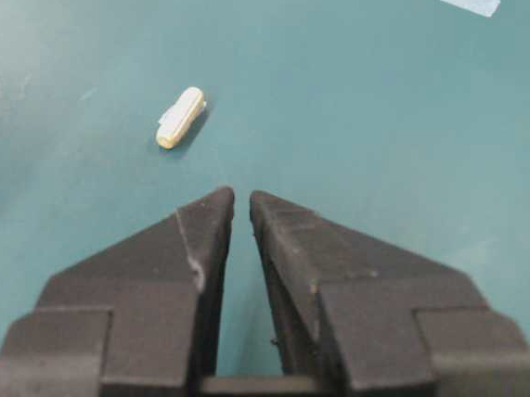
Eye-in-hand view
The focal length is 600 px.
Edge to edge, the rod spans 0.011 metres.
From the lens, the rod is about 0.207 metres away.
